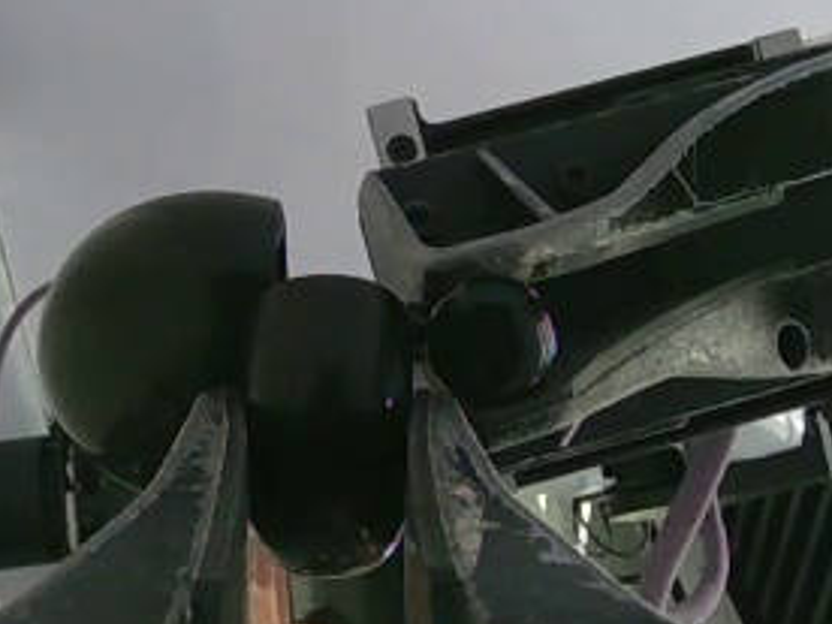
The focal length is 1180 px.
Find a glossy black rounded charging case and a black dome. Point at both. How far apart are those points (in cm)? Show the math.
Glossy black rounded charging case: at (333, 351), depth ≈ 13.0 cm
Black dome: at (155, 324), depth ≈ 14.2 cm
Offset across the image ≈ 2.2 cm
Depth offset = 14.2 − 13.0 = 1.2 cm
Straight-line distance = √(offset across the image² + depth offset²) = √(2.2² + 1.2²) = 2.5 cm
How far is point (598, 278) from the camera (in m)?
0.172
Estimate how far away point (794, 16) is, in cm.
82.2
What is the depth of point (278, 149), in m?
0.829
